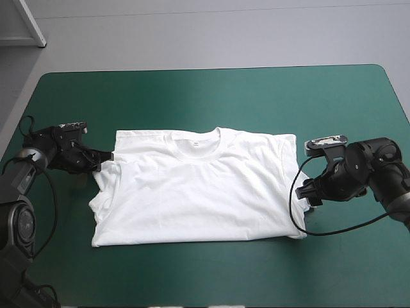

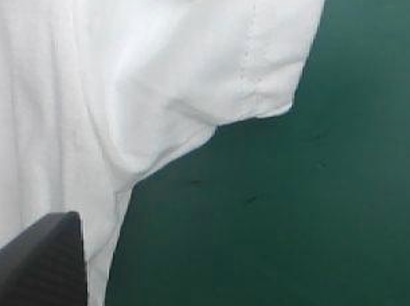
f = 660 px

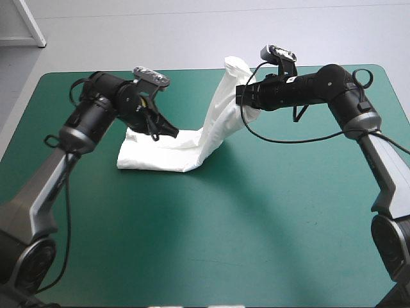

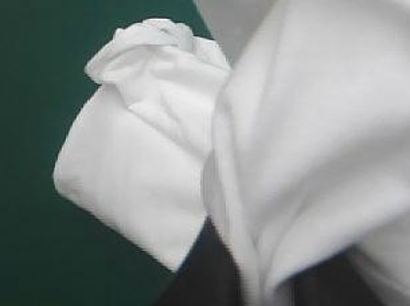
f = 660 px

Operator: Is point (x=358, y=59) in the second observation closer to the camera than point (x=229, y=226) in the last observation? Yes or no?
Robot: no
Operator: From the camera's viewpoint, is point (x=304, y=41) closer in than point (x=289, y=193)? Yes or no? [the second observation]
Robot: yes
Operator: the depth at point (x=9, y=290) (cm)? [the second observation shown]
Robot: 9.5 cm
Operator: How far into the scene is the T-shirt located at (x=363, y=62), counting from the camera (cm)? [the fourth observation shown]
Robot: 9.5 cm
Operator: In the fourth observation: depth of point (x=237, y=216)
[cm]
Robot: 10.1 cm
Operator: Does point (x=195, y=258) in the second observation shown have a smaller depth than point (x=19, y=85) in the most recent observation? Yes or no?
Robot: yes
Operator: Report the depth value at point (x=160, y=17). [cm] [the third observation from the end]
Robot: 19.2 cm
